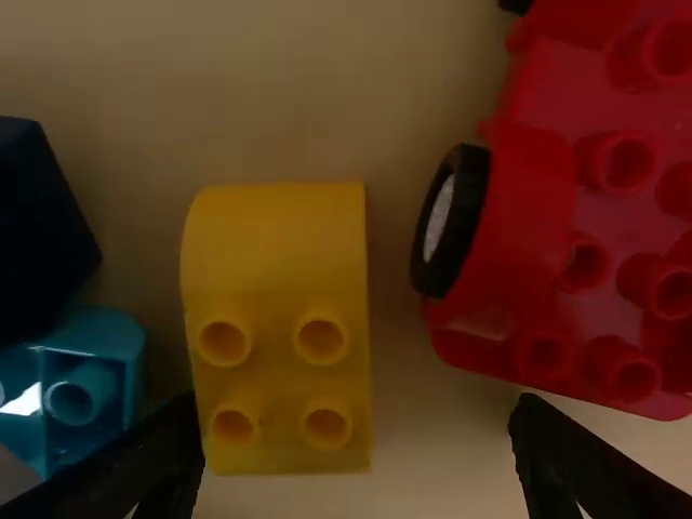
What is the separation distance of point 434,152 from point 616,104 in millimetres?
32

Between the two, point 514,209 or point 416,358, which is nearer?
point 514,209

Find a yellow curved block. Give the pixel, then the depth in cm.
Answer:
[283,325], 7.1 cm

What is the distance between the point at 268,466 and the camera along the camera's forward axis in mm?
78

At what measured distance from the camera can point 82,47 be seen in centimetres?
8.2

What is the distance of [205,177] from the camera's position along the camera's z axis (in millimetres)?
87

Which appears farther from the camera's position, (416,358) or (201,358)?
(416,358)

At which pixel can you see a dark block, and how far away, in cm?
[37, 231], 7.2 cm

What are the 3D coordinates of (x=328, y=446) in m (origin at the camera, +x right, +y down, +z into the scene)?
(-0.005, 0.032, 0.073)

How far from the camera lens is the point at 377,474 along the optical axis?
10.4 cm

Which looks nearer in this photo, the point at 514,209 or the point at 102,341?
the point at 514,209

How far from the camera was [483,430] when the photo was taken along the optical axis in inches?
3.94

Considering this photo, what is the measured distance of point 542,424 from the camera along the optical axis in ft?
0.255

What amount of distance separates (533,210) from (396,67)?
0.133 ft

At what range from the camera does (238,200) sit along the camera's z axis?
0.252 feet

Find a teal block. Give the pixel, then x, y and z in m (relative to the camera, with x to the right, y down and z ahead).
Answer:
(80, 385), at (-0.050, 0.022, 0.077)

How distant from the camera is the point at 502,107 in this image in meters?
0.071

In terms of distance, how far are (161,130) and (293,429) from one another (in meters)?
0.064

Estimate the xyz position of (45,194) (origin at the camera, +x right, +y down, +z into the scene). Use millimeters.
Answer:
(-53, -12, 72)

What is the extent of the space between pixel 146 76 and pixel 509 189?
2.84 inches
